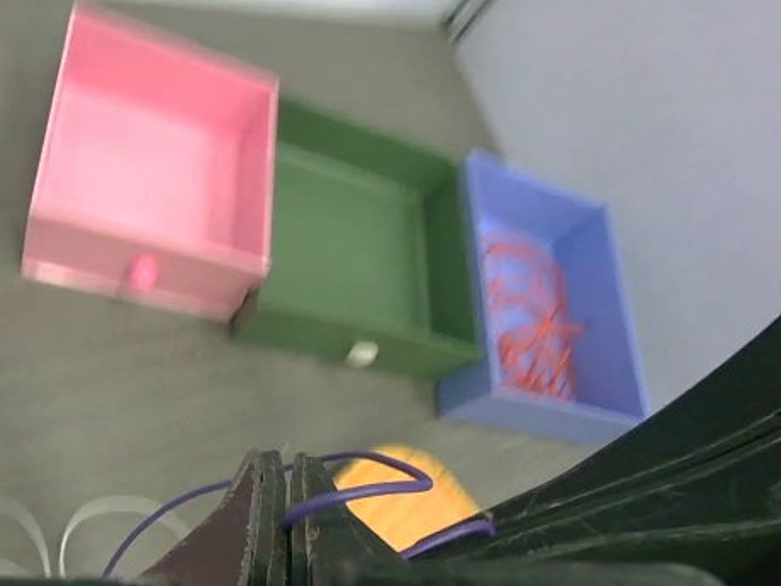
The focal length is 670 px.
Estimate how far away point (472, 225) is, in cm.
55.1
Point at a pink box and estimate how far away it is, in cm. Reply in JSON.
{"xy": [153, 185], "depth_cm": 50.4}
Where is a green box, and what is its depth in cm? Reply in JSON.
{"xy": [369, 223], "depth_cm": 59.1}
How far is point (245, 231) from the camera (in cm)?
48.8
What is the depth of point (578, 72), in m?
0.682
